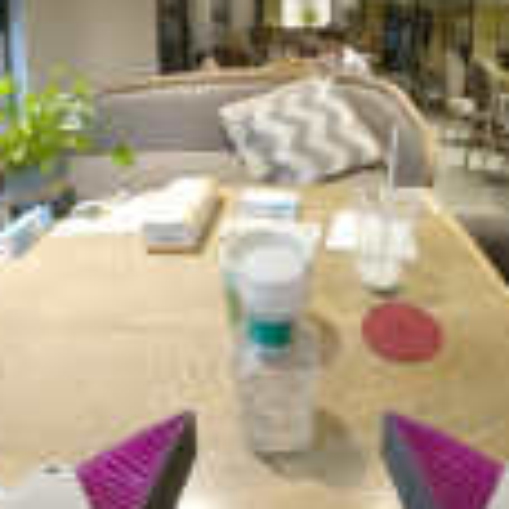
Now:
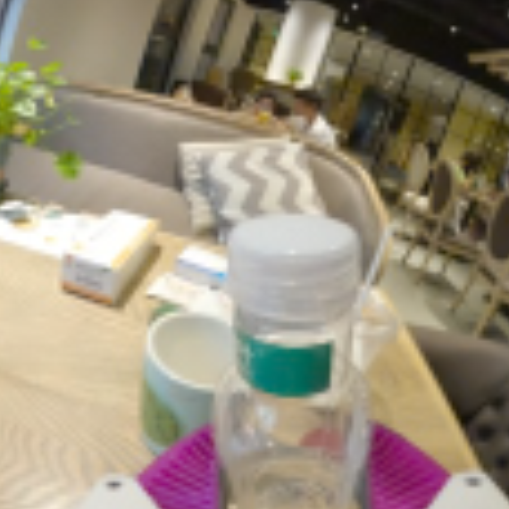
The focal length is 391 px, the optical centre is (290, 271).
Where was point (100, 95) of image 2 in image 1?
[131, 91]
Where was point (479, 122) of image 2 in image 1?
[502, 16]
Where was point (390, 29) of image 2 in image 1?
out of view
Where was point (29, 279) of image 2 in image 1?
[117, 253]
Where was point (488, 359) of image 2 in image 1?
out of view
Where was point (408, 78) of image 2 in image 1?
out of view
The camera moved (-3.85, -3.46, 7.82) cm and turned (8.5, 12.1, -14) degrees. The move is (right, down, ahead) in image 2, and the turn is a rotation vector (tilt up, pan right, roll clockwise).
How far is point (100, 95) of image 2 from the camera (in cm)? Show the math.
Match in image 1: (131, 91)
Lens distortion: too large to triangulate
Depth: about 134.3 cm
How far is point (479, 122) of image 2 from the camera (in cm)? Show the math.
Match in image 1: (502, 16)
Lens distortion: too large to triangulate
Depth: about 587.4 cm
